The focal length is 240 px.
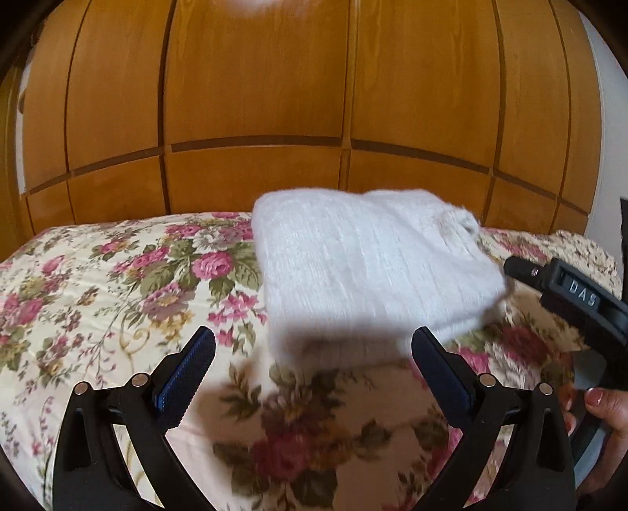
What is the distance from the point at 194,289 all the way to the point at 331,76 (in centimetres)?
43.8

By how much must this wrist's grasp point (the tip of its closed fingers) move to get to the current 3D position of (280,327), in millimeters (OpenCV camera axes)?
(-21, 7, 21)

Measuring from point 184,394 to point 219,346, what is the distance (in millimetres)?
112

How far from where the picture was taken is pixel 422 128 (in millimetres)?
419

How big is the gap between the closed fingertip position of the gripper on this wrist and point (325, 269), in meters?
0.055

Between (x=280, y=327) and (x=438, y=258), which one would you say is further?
(x=438, y=258)

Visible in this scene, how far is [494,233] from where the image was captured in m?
0.435

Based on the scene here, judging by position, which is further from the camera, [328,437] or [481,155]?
[481,155]

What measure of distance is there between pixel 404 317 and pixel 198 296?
0.197 metres

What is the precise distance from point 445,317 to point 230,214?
1.342ft

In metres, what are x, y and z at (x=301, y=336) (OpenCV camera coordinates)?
(-0.008, 0.047, 0.148)

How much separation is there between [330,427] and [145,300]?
225 millimetres

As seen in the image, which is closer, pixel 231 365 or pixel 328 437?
pixel 328 437

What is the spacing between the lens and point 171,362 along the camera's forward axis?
2.97 inches

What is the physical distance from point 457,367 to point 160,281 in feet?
0.957

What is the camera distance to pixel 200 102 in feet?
1.217

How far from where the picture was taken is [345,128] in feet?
1.395

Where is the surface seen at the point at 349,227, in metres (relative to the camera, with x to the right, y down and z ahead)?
(0.032, -0.030, 0.207)

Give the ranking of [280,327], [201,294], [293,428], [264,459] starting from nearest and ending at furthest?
[264,459] < [293,428] < [280,327] < [201,294]

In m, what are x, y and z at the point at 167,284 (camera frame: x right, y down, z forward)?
(-0.169, 0.025, 0.241)

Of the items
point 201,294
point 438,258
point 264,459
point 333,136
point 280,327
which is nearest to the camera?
point 264,459

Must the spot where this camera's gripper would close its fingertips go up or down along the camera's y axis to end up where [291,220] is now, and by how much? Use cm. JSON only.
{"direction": "up", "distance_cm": 7.2}

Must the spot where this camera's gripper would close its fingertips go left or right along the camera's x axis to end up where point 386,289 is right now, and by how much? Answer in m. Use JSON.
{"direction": "right", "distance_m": 0.054}

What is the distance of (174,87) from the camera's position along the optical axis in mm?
340

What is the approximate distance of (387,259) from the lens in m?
0.189

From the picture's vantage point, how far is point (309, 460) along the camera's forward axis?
10.1 centimetres

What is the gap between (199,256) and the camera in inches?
11.30
